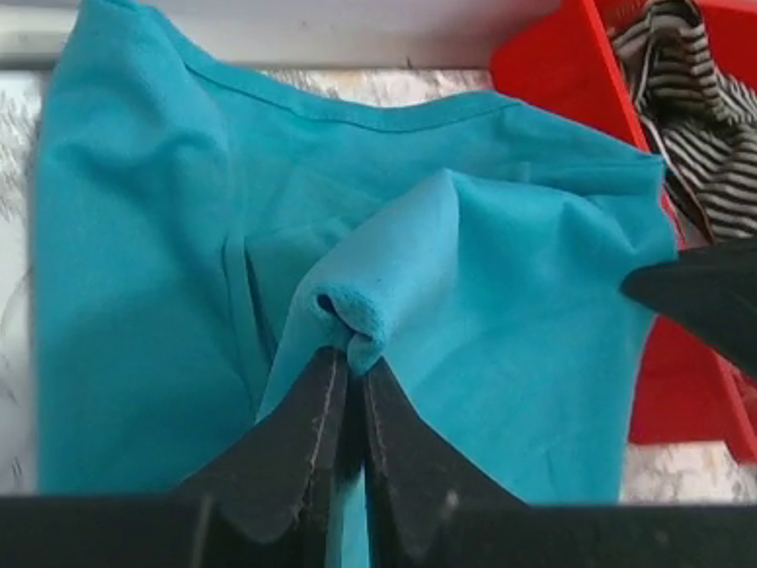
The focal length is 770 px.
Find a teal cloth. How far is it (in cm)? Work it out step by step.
Position in the image: (237, 221)
Endpoints: (33, 239), (671, 252)
Size in pixels = sqrt((671 - 33)**2 + (252 - 239)**2) = 638 px
True size ~ 23.0 cm
Depth = focal length * true size / size in pixels = 770 * 23.0 / 638 = 27.8 cm
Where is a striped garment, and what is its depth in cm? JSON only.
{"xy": [717, 133], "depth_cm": 52.3}
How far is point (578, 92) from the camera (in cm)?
43.1
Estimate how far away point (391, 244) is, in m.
0.169
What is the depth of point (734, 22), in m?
0.662
